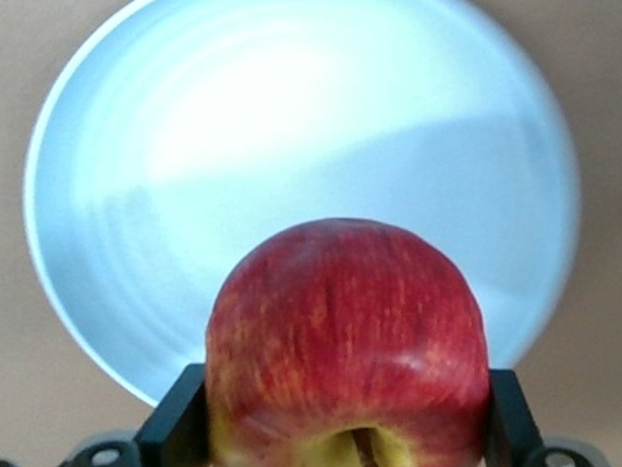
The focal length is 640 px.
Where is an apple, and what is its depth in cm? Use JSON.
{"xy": [347, 377], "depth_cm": 12.8}
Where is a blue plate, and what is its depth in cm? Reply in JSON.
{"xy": [269, 108], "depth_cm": 23.7}
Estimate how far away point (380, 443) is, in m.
0.14
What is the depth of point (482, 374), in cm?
14.3
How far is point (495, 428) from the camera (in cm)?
13.7
